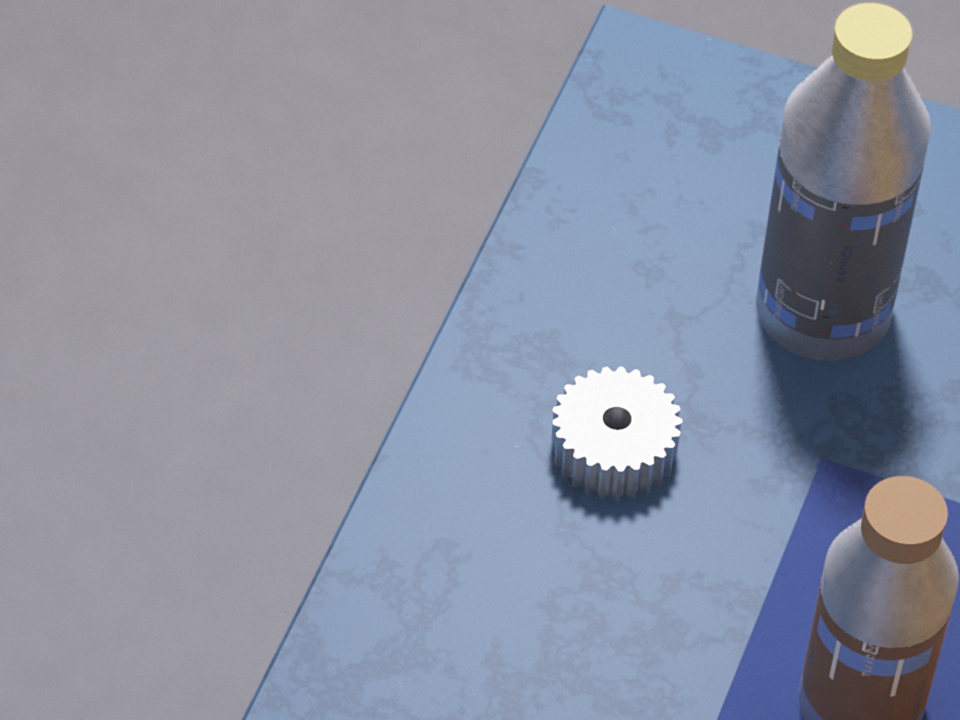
What's the camera depth reading for the gear at <615, 433>?
127 centimeters
Does the bottle at <844, 192> or the spot at pixel <819, 1> sit farther from the camera?
the spot at pixel <819, 1>
What's farther from the viewpoint: the spot at pixel <937, 110> or the spot at pixel <52, 254>?
the spot at pixel <52, 254>
is the camera less than 200 centimeters away from the spot at pixel <924, 70>
Write 1 for yes and 0 for no.
0
what is distance of the spot at pixel <440, 33> to the camera
265 centimeters
